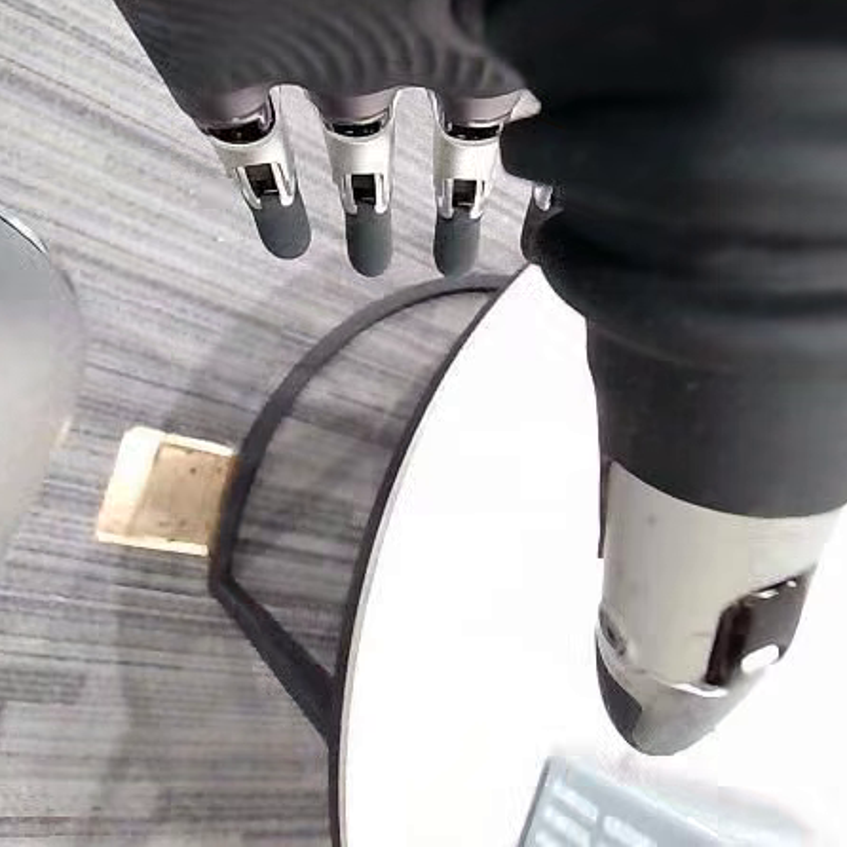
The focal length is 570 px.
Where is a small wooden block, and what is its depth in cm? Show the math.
Pixel: (168, 485)
Edge pixels: (150, 547), (181, 437)
Apparent size = sqrt((181 - 150)^2 + (547 - 437)^2) = 114 px
Actual size ≈ 12.0 cm
Depth = focal length * actual size / apparent size = 570 * 12.0 / 114 = 60.0 cm
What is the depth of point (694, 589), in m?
0.079
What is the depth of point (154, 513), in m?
0.616
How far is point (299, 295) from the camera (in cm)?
69.2
